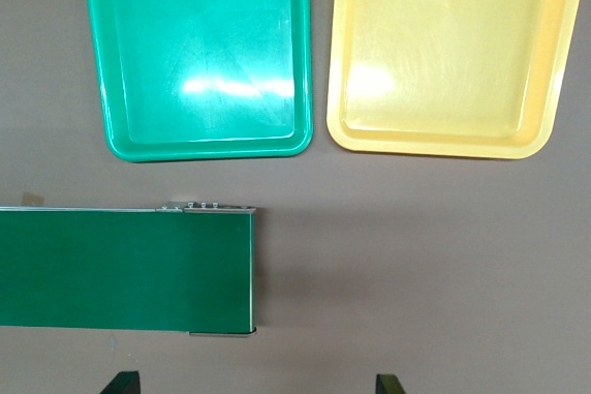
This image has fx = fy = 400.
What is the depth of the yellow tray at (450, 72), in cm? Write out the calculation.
True span ≈ 26.5 cm
Opposite edges: (330, 73), (563, 73)
Span in the image = 563 - 330 = 233 px
Distance from the camera = focal length * true span / span in the image = 400 * 26.5 / 233 = 45.5 cm
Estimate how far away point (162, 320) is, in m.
0.492
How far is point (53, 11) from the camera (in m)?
0.477
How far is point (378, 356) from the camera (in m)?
0.568
